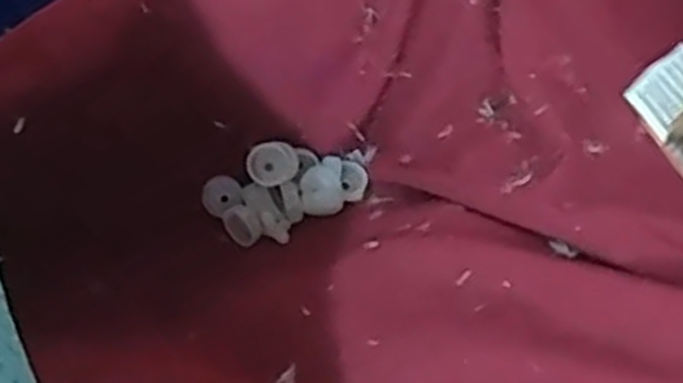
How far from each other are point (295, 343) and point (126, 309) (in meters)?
0.080

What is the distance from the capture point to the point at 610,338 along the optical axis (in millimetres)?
270

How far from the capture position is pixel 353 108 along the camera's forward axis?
0.345 meters

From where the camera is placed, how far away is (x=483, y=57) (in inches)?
12.74

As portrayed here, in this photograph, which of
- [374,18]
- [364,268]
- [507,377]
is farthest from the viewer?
[374,18]

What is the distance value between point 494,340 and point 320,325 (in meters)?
0.054

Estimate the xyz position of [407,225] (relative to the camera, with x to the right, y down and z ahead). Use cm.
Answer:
(2.2, 1.2, 30.8)

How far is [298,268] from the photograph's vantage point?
1.044ft

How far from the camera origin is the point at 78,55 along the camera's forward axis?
1.052 feet

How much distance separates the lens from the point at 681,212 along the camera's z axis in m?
0.267

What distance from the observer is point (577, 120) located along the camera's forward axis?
28.7cm

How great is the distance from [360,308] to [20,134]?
5.56 inches

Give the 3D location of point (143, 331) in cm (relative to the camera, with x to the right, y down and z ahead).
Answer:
(-7.0, 5.0, 31.2)

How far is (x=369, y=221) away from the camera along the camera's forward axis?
12.91 inches

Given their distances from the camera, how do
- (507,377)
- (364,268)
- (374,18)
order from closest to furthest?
(507,377), (364,268), (374,18)

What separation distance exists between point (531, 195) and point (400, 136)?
70 millimetres

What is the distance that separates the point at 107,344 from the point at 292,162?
9.8 centimetres

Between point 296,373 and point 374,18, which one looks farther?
point 374,18

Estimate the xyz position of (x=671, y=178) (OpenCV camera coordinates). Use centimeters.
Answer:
(9.7, -0.4, 27.0)

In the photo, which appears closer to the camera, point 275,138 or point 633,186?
point 633,186

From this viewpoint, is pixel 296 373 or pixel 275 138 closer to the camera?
pixel 296 373

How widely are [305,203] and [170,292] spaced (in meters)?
0.062

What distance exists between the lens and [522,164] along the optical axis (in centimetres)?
29.3
